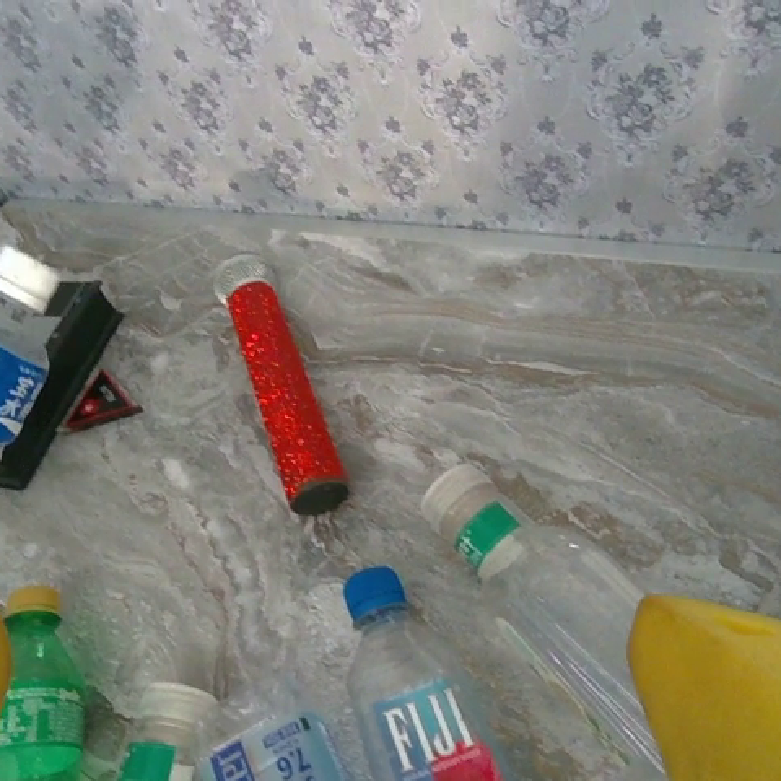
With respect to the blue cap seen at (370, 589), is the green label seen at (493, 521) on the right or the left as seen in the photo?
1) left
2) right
2
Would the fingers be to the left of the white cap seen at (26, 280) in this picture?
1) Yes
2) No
2
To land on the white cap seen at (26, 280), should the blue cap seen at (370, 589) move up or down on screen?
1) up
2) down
1
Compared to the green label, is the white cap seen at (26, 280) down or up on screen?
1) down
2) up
2
